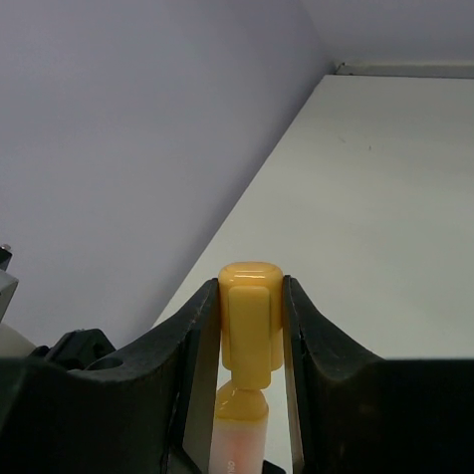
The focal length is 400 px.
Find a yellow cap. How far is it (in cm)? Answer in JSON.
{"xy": [250, 285], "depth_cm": 13.4}
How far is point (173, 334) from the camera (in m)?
0.093
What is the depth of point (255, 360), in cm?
14.2
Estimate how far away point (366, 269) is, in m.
0.476
